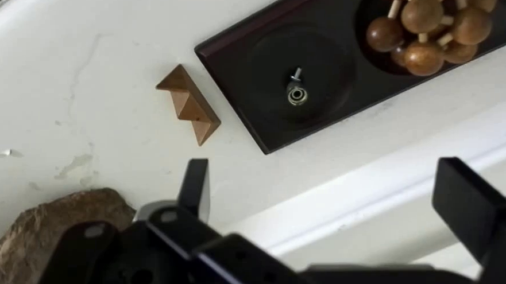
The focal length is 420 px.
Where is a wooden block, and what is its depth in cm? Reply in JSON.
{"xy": [192, 108], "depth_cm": 32.1}
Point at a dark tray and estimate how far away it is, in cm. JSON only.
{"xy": [304, 30], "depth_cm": 30.0}
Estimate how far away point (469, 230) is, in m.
0.135
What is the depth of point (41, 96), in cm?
33.4
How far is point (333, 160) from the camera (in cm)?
38.2
